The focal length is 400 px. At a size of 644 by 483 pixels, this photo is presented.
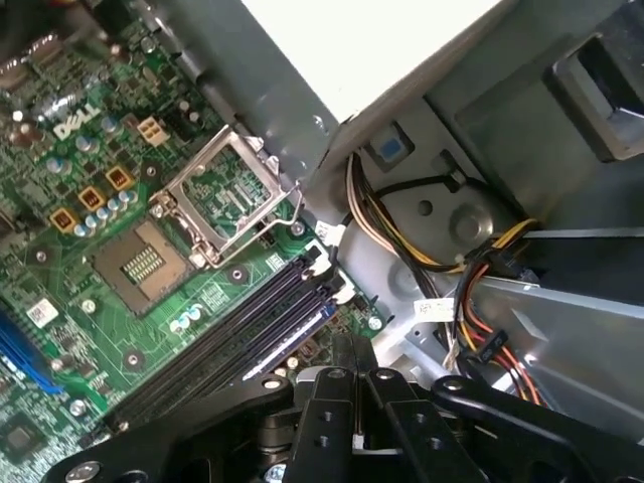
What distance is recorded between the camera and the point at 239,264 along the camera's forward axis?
22.6 centimetres

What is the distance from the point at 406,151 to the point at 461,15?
6.09 inches

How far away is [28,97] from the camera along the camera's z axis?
0.692 ft

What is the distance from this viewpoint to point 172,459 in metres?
0.08

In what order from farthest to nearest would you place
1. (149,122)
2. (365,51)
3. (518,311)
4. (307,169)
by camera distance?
1. (149,122)
2. (518,311)
3. (307,169)
4. (365,51)

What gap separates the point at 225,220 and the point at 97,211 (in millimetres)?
67

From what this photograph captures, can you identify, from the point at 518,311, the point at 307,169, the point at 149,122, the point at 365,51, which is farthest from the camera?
the point at 149,122

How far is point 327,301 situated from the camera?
21.8cm

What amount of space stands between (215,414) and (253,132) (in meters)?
0.16

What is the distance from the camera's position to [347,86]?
0.294 ft

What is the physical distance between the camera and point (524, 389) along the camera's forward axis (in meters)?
0.23

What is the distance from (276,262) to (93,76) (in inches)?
5.60

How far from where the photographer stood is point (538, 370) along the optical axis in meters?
0.22

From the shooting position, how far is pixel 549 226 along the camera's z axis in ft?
0.72

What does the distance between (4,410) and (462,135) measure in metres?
0.30

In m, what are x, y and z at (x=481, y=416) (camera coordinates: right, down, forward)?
(0.040, 0.043, 0.100)

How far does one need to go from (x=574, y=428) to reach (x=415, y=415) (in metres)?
0.04

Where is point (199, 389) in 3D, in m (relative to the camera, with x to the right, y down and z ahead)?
(-0.068, 0.080, 0.219)

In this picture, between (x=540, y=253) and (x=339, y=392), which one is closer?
(x=339, y=392)

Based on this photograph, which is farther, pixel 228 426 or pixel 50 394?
pixel 50 394

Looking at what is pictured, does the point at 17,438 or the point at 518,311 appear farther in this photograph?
the point at 17,438

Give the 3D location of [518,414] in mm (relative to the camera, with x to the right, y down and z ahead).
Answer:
(47, 41, 95)

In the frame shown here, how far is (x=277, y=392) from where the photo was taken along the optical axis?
10.9 centimetres
